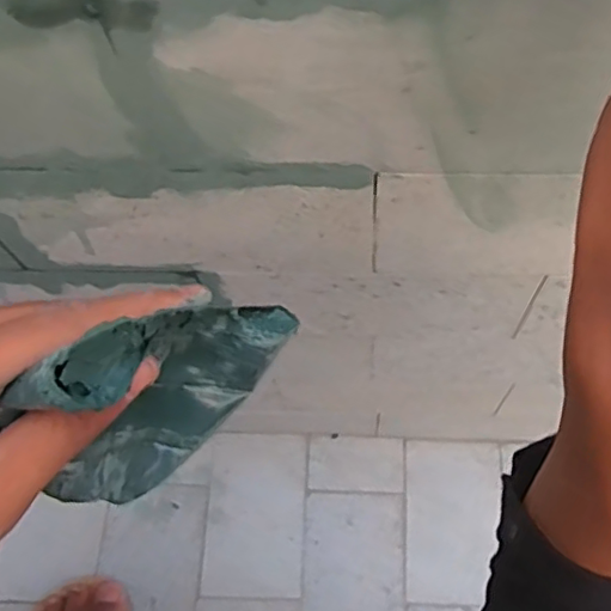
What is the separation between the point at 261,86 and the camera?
0.242m

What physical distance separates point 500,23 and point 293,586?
24.10 inches

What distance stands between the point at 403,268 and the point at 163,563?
0.476m

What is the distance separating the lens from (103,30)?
0.223m

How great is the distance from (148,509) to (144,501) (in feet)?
0.034

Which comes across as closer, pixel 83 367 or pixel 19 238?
pixel 83 367

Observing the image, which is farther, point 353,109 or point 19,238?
point 19,238

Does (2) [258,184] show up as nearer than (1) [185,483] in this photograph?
Yes

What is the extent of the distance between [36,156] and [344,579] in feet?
1.783

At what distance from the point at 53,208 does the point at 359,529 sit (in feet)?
1.636

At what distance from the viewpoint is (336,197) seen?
31.2cm

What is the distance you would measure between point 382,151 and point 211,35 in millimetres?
87

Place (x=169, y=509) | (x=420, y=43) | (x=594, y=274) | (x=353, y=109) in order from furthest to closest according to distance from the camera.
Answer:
(x=169, y=509) > (x=353, y=109) > (x=420, y=43) > (x=594, y=274)

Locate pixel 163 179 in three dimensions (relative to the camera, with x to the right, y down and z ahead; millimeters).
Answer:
(-63, -57, 306)

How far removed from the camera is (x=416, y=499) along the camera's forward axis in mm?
713

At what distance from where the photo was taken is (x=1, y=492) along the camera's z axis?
0.203 m

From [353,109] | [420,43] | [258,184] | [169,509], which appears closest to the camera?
[420,43]

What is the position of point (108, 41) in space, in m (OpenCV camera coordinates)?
(-0.066, -0.089, 0.229)

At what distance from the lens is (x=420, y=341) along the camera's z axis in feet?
1.583

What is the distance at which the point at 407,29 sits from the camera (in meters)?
0.215

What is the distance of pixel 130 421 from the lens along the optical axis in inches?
9.73

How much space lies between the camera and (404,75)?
23.3cm

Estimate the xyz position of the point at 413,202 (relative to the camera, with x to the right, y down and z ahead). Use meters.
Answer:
(0.050, -0.048, 0.312)
